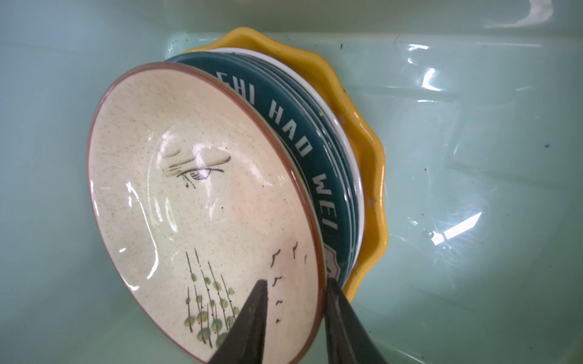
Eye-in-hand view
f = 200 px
Say whether the cream plate at 195,205 is left of the gripper.
Answer: yes
how far do my fingers have to go to hit the yellow scalloped plate at 363,126, each way
[millimeters] Number only. Count right and up and forward as positive.
Answer: [36, 61, 40]
What's the remaining forward stroke to the cream plate at 195,205 in millimeters? Number only.
Answer: 56
